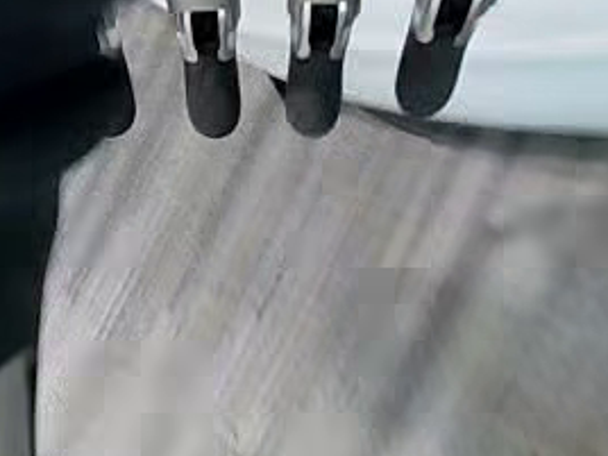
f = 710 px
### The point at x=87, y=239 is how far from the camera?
98.9 cm.

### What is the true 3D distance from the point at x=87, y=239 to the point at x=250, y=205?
27.1 cm.

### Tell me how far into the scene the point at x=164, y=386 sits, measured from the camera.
84.4 cm.

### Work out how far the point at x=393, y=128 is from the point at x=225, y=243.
23.5 cm.

